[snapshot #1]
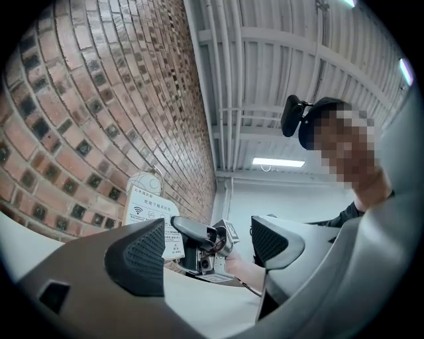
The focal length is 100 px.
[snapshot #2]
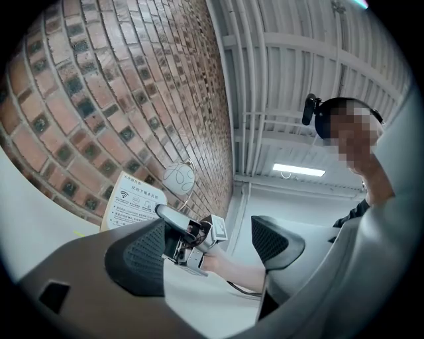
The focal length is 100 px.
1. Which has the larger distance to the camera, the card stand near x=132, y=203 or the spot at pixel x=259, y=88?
the spot at pixel x=259, y=88
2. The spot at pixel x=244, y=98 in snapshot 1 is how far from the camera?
roughly 1.59 m
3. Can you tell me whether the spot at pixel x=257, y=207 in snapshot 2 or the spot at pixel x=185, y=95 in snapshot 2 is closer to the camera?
the spot at pixel x=185, y=95 in snapshot 2
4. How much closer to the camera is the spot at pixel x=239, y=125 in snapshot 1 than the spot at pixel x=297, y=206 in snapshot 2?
0.85 m
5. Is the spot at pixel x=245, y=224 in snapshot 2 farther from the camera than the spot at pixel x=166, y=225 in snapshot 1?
yes
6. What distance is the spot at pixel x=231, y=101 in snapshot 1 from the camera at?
roughly 1.29 m
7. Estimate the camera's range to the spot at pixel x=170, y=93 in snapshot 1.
roughly 0.57 m
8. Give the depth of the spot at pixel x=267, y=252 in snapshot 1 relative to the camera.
roughly 0.06 m
